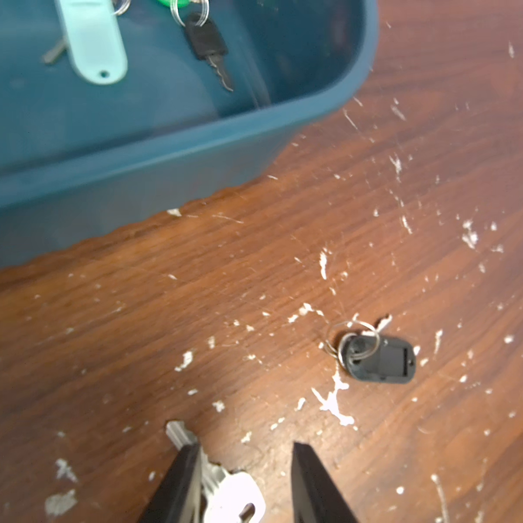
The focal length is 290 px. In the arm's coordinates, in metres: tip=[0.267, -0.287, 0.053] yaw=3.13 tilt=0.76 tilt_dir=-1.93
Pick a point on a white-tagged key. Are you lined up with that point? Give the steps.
White-tagged key: at (231, 494)
Where the gripper would land if lowered vertically: (214, 420)
Offset right in the picture ≈ 0.007 m
Offset up in the picture ≈ -0.026 m
Picture right, in the arm's axes = (cos(yaw), sin(yaw)) = (cos(3.13), sin(3.13)) = (-1.000, 0.012)
Picture up, in the arm's axes = (-sin(yaw), cos(yaw)) = (-0.012, -1.000)
Move = offset right × picture right + offset up × picture up = 0.007 × (-1.000, 0.012) + (-0.026) × (-0.012, -1.000) = (-0.007, 0.026) m
Target = tip + move = (0.267, -0.287) + (-0.007, 0.026) = (0.260, -0.261) m
Length of the move = √((-0.007)² + 0.026²) = 0.027 m
Lined up (within 0.02 m)? 0.027 ≥ 0.02, so no
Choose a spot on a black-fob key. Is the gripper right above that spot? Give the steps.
Black-fob key: at (380, 360)
Where the gripper would land if lowered vertically: (214, 420)
Offset right in the picture ≈ 0.091 m
Offset up in the picture ≈ 0.024 m
Picture right, in the arm's axes = (cos(yaw), sin(yaw)) = (cos(3.13), sin(3.13)) = (-1.000, 0.012)
Picture up, in the arm's axes = (-sin(yaw), cos(yaw)) = (-0.012, -1.000)
Move = offset right × picture right + offset up × picture up = 0.091 × (-1.000, 0.012) + 0.024 × (-0.012, -1.000) = (-0.091, -0.023) m
Target = tip + move = (0.267, -0.287) + (-0.091, -0.023) = (0.176, -0.310) m
Length of the move = √((-0.091)² + (-0.023)²) = 0.094 m
Lined up (within 0.02 m)? 0.094 ≥ 0.02, so no
